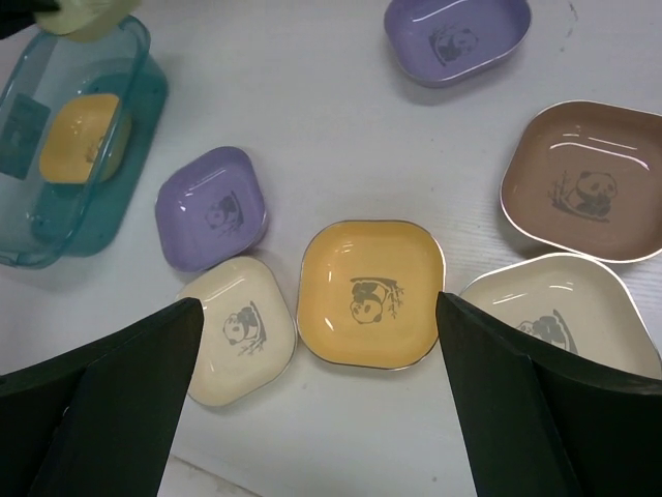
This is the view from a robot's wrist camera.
Q1. Which object has the larger distance to the gripper's fingertips, the yellow plate at (370,273) or the brown plate at (582,183)?
1) the yellow plate
2) the brown plate
A1. 2

Q2. In this photo, is the gripper on the left or the right side of the purple plate at (210,204)?
1) left
2) right
A2. 2

Q3. If the gripper moves 210 mm straight forward, do its fingertips undershoot the position level with the purple plate at (210,204)?
1) Yes
2) No
A3. 1

